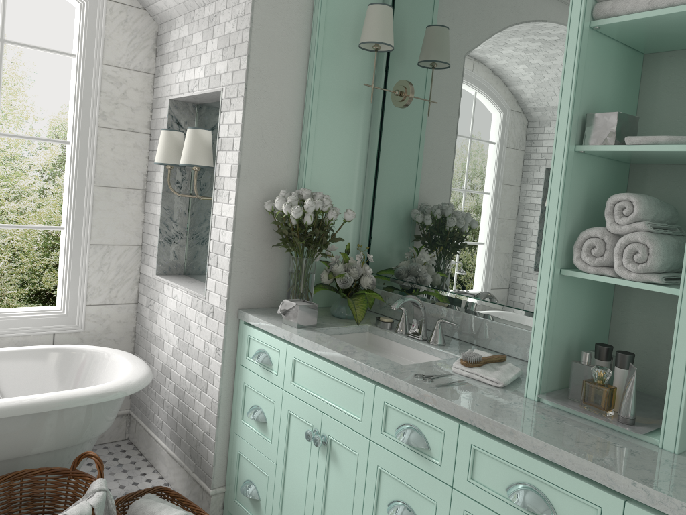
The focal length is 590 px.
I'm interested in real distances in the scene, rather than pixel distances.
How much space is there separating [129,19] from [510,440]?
10.8 feet

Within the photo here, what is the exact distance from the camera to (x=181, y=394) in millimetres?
3347

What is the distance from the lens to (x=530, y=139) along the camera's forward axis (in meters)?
2.56

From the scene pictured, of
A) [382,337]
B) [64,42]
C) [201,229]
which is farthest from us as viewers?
[64,42]

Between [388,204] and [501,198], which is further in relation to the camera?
[388,204]

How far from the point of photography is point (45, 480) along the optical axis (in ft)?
8.38

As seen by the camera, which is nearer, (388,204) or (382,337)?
(382,337)

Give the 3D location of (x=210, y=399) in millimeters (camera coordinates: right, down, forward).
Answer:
(-689, 868, 3078)

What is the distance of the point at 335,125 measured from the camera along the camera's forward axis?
3.21 m

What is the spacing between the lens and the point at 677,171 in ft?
6.87

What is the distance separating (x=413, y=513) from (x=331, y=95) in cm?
206

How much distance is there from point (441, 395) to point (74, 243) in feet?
8.63

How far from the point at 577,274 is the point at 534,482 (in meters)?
0.67

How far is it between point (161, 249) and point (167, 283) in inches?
9.9

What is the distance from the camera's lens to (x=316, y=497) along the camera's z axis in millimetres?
2468

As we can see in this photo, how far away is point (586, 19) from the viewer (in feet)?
6.33

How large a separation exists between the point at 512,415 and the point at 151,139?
2.91 meters

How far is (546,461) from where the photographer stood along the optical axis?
1.67 meters

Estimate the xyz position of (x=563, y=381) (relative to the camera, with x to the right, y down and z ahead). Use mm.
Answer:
(777, 527, 2094)

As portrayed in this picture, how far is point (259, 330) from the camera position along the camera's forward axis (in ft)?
9.43

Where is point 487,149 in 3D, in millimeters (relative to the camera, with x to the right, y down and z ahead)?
(666, -384, 2736)

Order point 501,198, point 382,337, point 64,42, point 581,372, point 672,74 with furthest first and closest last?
point 64,42
point 581,372
point 382,337
point 501,198
point 672,74
